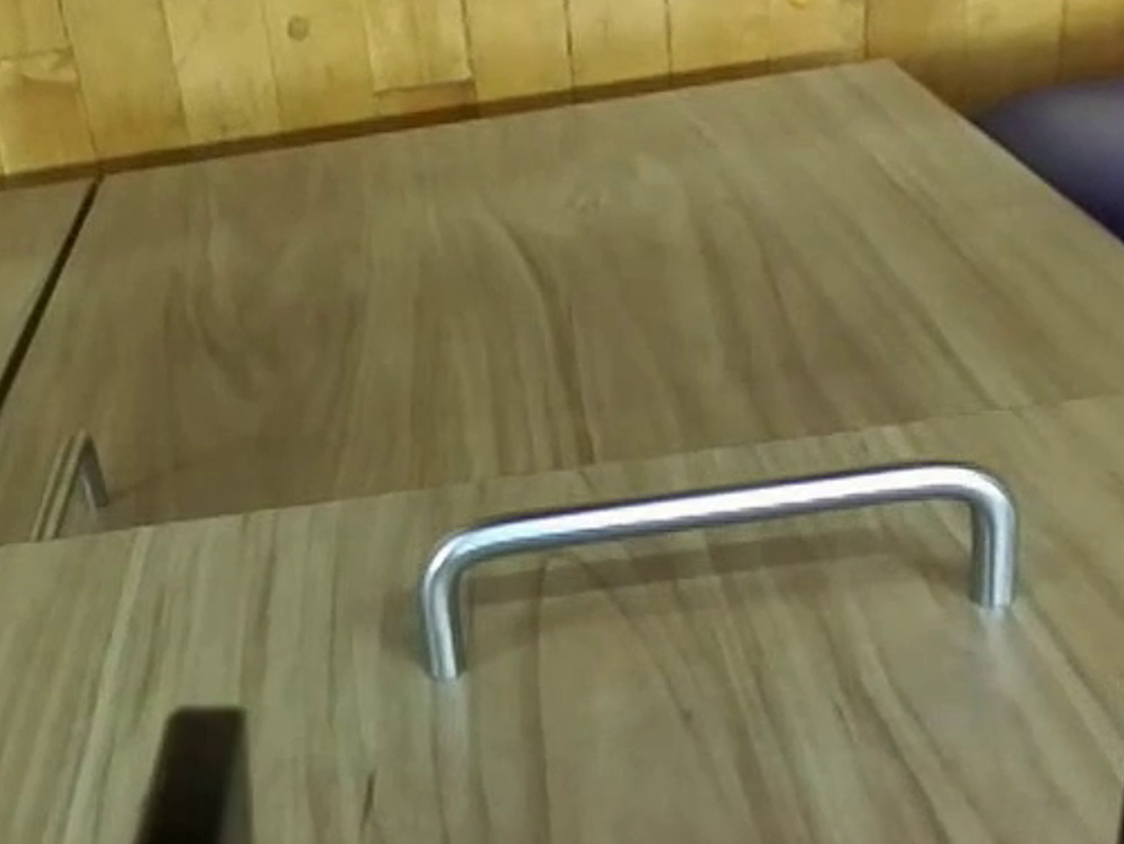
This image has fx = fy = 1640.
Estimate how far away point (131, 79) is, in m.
0.972
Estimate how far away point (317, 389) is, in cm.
61.2
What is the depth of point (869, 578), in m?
0.278
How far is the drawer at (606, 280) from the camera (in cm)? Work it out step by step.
Real size ≈ 43.2 cm
Endpoints: (26, 359), (1084, 216)
Size in pixels = √((1084 − 26)² + (359 − 216)²) = 1068 px
Depth = focal length × real size ÷ size in pixels = 1640 × 43.2 ÷ 1068 = 66.3 cm
